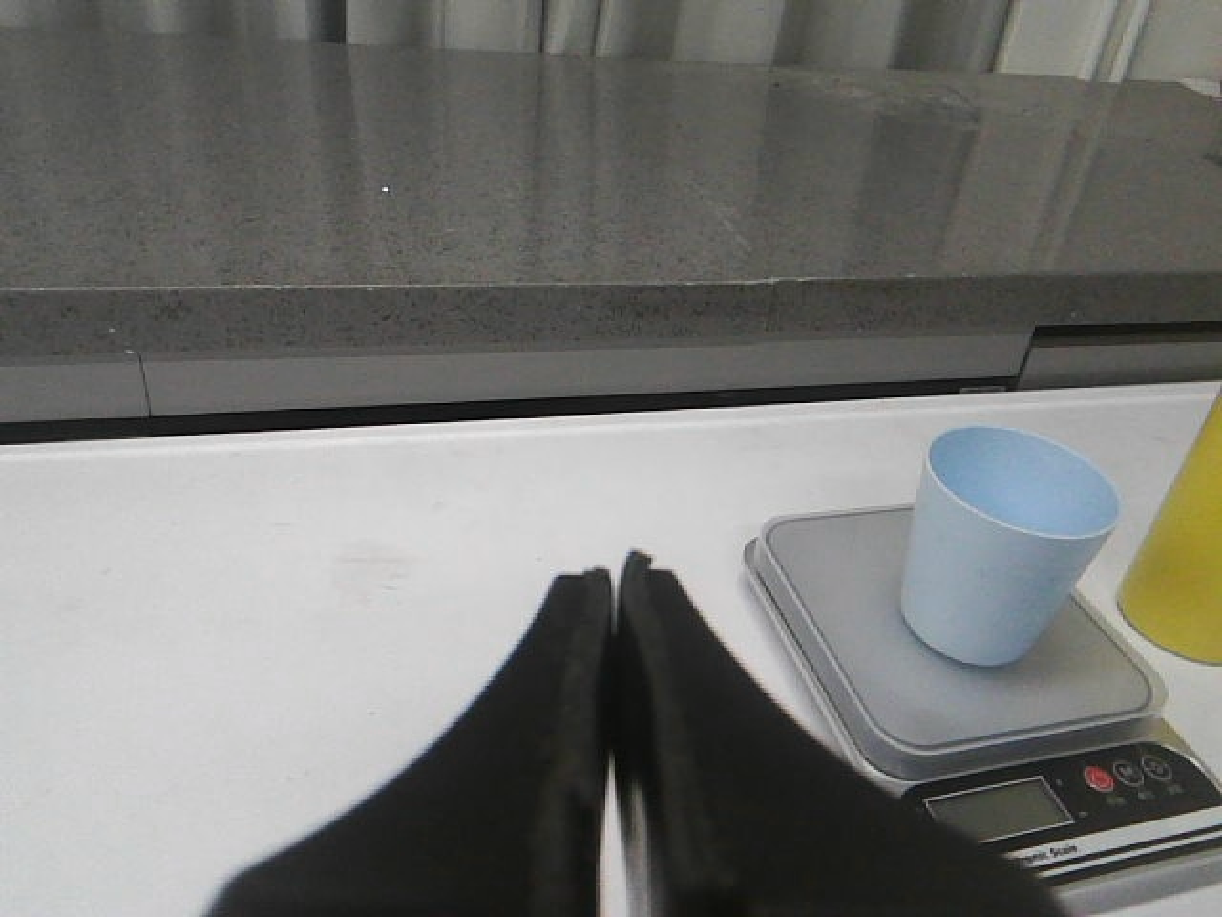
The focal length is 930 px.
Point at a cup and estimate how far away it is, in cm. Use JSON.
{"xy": [978, 574], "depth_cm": 37.3}
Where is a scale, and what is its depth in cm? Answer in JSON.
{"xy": [1045, 755], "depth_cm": 38.5}
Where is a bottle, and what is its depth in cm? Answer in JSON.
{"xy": [1169, 597], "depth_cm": 45.7}
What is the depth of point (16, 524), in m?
0.481
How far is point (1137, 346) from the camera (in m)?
0.705
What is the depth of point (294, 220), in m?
0.596
